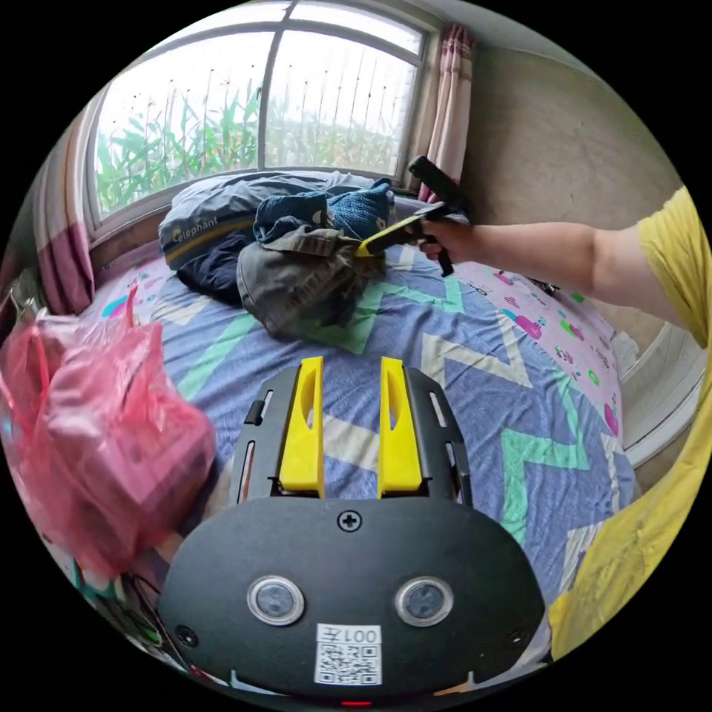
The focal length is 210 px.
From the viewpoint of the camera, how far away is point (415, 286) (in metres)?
0.602

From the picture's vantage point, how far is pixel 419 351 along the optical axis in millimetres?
422

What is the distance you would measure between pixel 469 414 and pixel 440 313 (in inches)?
11.53

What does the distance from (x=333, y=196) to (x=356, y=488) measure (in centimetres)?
89.7

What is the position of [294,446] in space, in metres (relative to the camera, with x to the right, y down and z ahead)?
(-0.025, 0.032, 0.073)

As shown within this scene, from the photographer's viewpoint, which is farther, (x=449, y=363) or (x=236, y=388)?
(x=449, y=363)

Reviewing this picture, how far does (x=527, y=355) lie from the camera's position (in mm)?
477

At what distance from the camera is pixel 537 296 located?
0.958 meters

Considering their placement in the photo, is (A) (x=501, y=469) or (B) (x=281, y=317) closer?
(A) (x=501, y=469)

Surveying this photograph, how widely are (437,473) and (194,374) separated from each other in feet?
1.359

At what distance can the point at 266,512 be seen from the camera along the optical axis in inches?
1.81

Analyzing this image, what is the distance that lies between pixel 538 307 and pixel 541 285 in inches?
16.94

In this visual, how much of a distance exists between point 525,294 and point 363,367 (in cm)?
112.8

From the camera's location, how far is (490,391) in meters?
0.377

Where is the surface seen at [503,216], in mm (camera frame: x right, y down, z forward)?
(1264, -1273, 1330)

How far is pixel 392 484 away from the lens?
0.206 feet

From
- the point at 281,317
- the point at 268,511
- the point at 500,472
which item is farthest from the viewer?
the point at 281,317

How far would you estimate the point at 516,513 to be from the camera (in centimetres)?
22.0

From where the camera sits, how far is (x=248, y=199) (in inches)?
20.72

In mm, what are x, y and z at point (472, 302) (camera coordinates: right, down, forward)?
(357, -185, 601)

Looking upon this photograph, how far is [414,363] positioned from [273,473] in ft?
1.188

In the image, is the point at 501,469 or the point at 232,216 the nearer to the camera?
the point at 501,469

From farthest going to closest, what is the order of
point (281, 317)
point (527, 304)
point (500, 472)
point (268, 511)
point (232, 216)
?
point (527, 304), point (232, 216), point (281, 317), point (500, 472), point (268, 511)
